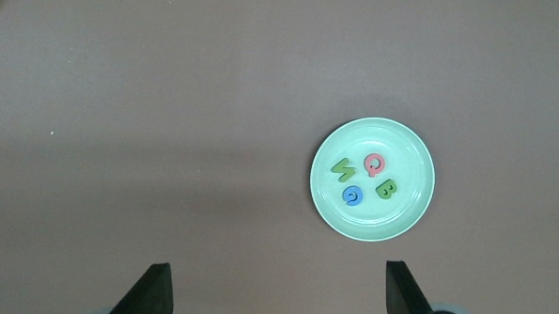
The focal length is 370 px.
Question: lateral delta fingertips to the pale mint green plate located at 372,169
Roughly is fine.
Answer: right by 13 cm

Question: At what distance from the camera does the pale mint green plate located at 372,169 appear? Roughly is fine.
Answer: approximately 59 cm

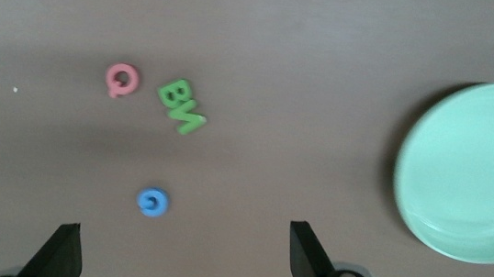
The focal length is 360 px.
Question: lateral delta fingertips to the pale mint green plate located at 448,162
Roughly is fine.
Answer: right by 28 cm

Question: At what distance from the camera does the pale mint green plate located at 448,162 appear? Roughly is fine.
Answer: approximately 39 cm

